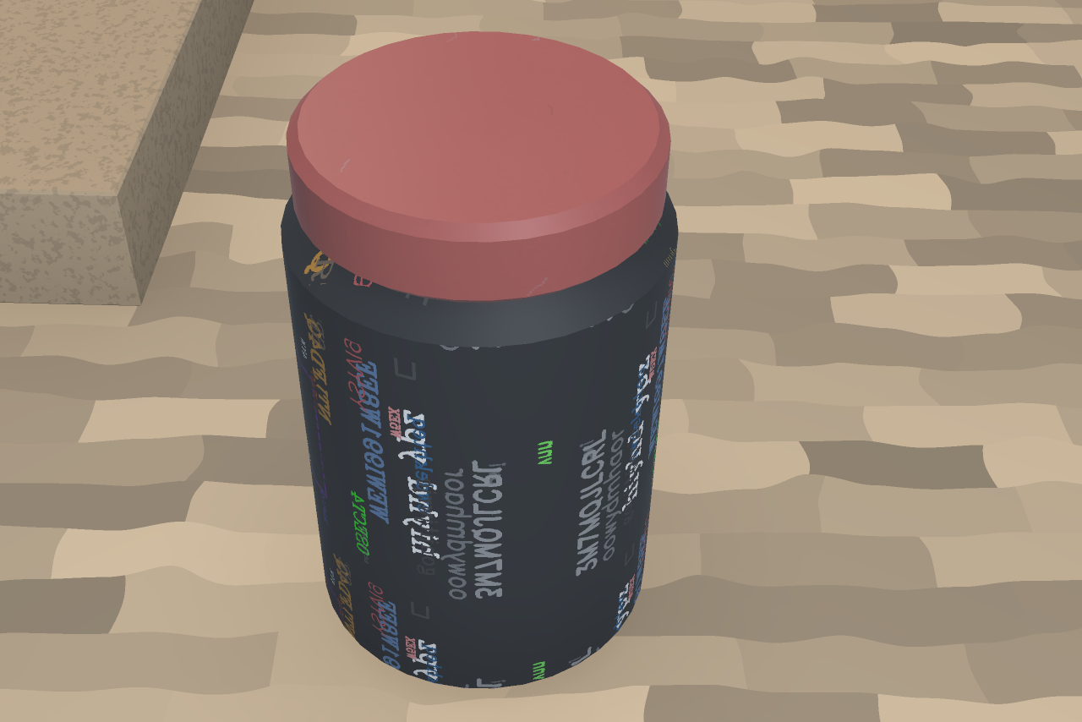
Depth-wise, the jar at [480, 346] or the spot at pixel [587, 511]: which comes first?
The jar at [480, 346]
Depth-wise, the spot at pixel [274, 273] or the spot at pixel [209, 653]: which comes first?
The spot at pixel [209, 653]
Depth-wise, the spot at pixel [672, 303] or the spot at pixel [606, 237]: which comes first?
The spot at pixel [606, 237]
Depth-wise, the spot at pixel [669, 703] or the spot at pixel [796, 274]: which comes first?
The spot at pixel [669, 703]
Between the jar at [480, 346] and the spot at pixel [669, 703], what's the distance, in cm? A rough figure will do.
10 centimeters
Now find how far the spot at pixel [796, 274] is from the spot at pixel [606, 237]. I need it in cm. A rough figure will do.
18 centimeters
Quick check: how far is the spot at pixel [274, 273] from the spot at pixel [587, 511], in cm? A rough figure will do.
16 centimeters
